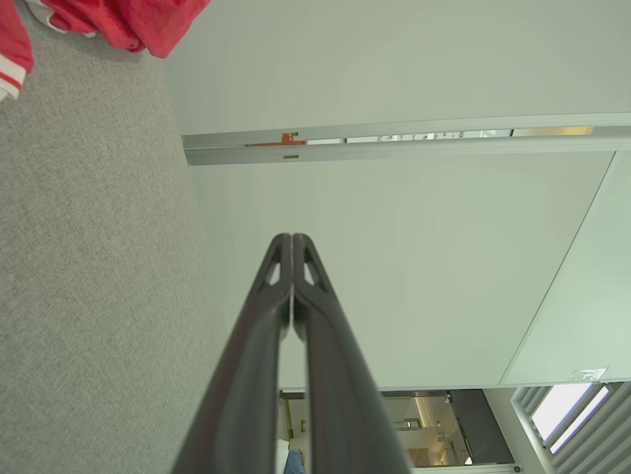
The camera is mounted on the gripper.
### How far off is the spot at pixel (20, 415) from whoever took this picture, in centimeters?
roughly 14.5 cm

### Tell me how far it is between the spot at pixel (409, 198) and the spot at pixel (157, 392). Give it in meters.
roughly 0.698 m

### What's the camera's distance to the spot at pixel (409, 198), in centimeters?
roughly 82.1 cm

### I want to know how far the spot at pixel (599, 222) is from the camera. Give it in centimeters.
roughly 87.4 cm

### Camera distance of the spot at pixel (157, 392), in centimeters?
roughly 28.4 cm

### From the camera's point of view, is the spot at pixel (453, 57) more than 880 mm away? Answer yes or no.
no

